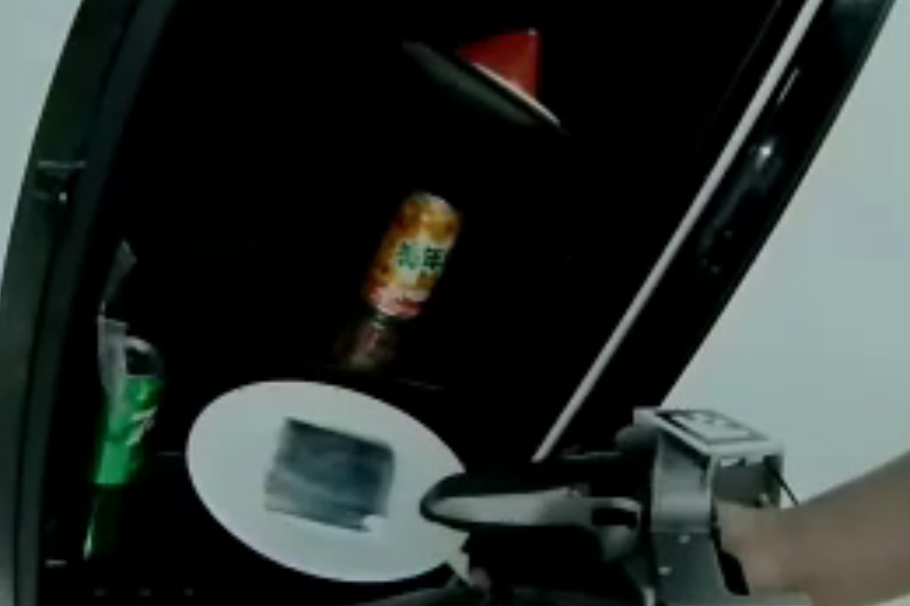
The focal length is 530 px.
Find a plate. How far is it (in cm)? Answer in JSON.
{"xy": [211, 457], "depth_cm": 23.6}
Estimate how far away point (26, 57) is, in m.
0.15
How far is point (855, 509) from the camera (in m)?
0.22
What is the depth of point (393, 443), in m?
0.29
